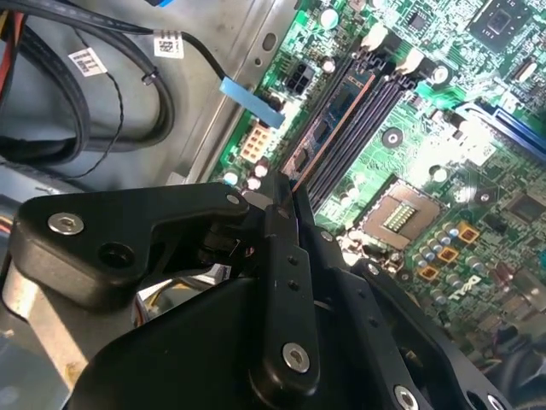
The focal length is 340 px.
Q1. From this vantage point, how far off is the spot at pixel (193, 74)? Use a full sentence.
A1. The spot at pixel (193, 74) sits 18.8 cm from the camera.

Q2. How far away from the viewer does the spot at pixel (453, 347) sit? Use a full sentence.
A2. Relative to the camera, the spot at pixel (453, 347) sits at a depth of 9.1 cm.

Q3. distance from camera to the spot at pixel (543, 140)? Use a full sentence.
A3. From where the picture was taken, the spot at pixel (543, 140) is about 18.5 cm away.

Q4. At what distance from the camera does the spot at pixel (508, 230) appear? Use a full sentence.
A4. The spot at pixel (508, 230) lies at roughly 22.1 cm from the camera.

